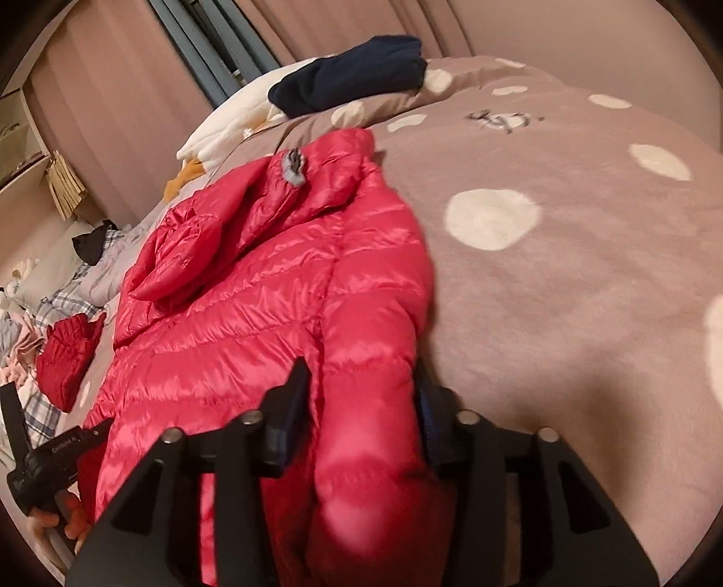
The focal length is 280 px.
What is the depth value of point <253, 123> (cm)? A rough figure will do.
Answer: 57 centimetres
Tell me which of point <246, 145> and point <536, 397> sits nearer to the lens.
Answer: Point <536, 397>
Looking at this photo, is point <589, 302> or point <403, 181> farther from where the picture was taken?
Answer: Point <403, 181>
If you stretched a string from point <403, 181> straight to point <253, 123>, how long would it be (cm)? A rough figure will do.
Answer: 57 centimetres
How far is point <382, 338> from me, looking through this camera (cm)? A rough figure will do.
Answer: 11 centimetres
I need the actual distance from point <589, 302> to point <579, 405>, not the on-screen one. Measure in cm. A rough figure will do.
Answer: 5 centimetres
